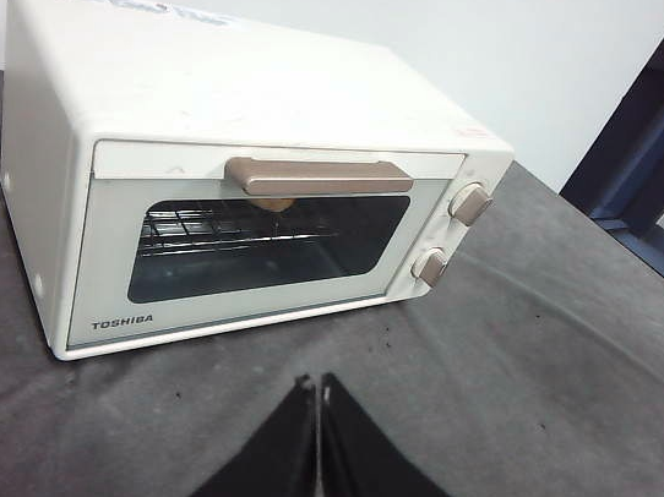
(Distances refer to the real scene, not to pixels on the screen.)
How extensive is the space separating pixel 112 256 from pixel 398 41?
0.822 meters

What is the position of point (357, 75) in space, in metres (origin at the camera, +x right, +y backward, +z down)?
(0.022, -0.491, -0.152)

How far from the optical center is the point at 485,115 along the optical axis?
1326 mm

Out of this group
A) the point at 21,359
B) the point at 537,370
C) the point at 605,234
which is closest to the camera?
the point at 21,359

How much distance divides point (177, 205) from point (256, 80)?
0.120m

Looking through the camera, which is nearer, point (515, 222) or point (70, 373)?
point (70, 373)

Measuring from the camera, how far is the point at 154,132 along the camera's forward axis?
0.957 ft

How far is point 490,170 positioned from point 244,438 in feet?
1.001

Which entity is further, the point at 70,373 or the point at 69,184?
the point at 70,373

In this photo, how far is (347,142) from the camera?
0.372m

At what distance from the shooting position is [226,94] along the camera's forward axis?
35.8cm

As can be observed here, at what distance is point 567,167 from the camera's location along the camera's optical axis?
1745 mm

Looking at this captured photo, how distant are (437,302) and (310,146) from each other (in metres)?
0.343

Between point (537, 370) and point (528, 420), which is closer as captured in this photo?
point (528, 420)

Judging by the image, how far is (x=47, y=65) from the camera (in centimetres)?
31.6

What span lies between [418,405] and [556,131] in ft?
4.178

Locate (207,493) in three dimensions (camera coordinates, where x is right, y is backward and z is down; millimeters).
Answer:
(-17, -75, 33)

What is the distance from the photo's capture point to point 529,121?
144.9 centimetres

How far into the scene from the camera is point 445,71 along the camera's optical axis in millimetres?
1145

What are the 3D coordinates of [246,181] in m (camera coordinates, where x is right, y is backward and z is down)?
(-0.048, -0.313, -0.038)

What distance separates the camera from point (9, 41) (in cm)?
39.6

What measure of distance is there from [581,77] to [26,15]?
1.395 meters

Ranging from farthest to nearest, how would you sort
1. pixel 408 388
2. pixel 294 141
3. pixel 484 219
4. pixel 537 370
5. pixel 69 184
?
pixel 484 219, pixel 537 370, pixel 408 388, pixel 294 141, pixel 69 184
